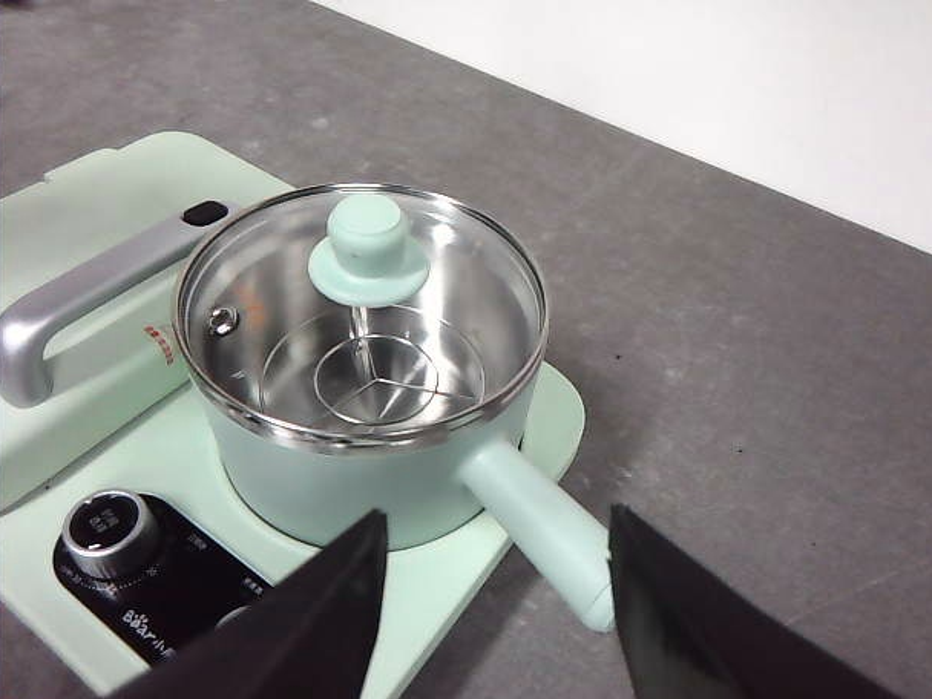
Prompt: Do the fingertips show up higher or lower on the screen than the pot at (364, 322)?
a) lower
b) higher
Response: a

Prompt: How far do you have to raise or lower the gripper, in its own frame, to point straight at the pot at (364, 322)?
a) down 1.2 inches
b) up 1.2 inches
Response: a

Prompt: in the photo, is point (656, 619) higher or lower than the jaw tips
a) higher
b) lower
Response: b

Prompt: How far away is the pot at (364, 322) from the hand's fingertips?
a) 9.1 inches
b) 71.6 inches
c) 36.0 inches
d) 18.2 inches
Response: a

